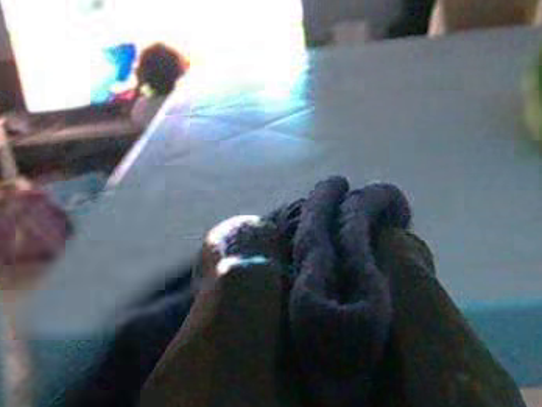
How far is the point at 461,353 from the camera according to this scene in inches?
2.47

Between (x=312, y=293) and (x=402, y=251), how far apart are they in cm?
1.8

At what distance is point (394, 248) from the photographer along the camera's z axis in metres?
0.079

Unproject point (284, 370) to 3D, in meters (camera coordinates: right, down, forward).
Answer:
(0.001, 0.016, 0.062)

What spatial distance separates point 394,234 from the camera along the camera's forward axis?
83 mm

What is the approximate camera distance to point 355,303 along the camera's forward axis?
6.5cm

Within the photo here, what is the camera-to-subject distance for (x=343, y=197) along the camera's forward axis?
0.091 metres

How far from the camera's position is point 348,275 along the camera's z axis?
0.072 metres

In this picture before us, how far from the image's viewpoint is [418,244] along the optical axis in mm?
84

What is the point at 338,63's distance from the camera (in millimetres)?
754

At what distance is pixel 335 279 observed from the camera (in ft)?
0.236

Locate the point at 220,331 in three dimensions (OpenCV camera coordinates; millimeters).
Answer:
(-5, 13, 64)

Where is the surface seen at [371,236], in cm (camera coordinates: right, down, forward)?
(1.3, 0.4, 8.1)
